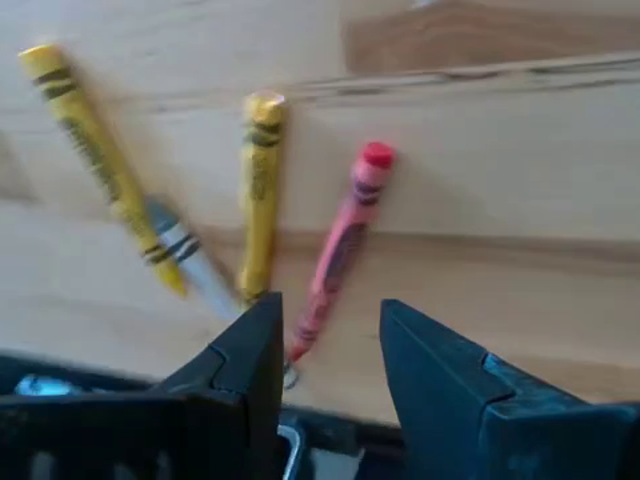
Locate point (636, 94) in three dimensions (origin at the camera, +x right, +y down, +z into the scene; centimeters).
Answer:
(6.4, -2.9, 8.9)

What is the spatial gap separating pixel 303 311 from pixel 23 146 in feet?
0.378

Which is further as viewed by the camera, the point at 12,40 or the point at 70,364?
the point at 70,364

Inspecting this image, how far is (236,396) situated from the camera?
0.059 meters

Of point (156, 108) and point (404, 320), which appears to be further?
point (156, 108)

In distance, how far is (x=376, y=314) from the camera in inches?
5.72

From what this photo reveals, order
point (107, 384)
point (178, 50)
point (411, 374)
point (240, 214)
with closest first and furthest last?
point (411, 374), point (178, 50), point (240, 214), point (107, 384)

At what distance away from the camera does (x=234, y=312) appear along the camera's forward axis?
0.527 ft

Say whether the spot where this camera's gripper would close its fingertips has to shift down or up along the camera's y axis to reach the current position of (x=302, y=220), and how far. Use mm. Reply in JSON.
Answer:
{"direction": "up", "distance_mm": 24}

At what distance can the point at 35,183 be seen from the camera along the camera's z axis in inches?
6.19

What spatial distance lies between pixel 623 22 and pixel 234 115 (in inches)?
3.46

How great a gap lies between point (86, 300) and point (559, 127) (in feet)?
0.637

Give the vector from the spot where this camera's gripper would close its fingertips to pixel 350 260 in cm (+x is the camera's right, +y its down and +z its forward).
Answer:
(0.3, -1.2, 2.6)

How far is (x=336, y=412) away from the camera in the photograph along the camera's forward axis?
0.185 metres

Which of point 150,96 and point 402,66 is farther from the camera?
point 150,96

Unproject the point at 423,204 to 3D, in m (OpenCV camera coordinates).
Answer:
(0.027, -0.009, 0.117)

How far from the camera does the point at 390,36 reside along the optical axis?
0.096m

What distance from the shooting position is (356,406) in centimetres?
17.8

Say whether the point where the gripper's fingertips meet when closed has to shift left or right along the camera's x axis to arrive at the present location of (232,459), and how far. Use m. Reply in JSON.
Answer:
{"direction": "left", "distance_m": 0.017}

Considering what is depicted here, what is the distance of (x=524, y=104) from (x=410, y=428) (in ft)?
0.240

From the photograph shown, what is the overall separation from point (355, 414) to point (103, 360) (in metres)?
0.135

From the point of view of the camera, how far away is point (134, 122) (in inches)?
5.06

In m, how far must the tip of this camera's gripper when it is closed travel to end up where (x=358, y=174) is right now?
0.036

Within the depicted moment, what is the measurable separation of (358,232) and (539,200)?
4.7 centimetres

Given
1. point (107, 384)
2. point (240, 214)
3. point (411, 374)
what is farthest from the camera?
point (107, 384)

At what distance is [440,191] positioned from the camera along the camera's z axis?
0.114 metres

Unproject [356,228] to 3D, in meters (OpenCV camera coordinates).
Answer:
(0.010, -0.003, 0.125)
